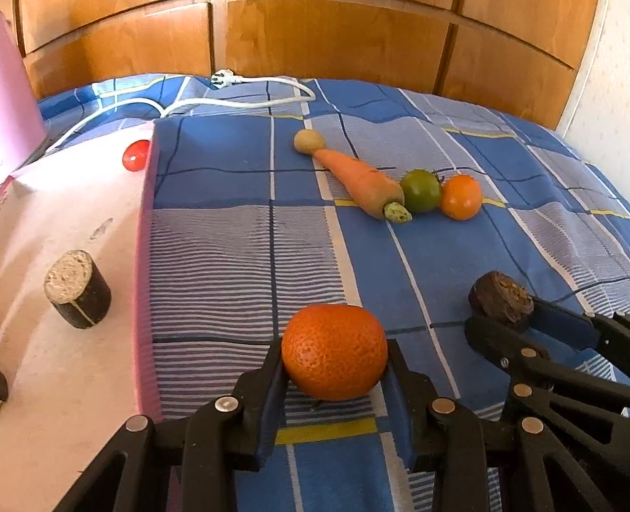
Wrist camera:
spatial distance the orange fruit near (460, 197) to the red tomato near (136, 154)	26.0 cm
spatial distance the carrot near (363, 183) to the green tomato near (421, 190)	4.1 cm
spatial distance the orange mandarin near (334, 351) to the small potato near (308, 142)	20.4 cm
